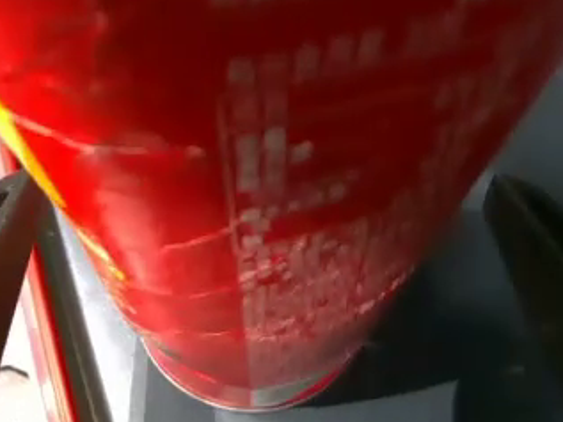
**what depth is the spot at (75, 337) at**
roughly 6.9 in

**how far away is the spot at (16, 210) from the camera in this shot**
roughly 4.0 in

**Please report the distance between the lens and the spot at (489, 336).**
roughly 7.1 in

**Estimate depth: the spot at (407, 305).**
roughly 7.2 in

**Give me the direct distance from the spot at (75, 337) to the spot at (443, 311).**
roughly 4.5 in

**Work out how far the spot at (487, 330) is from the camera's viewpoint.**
roughly 7.1 in

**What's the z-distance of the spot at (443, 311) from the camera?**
roughly 7.2 in

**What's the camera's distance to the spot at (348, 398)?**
roughly 6.8 in

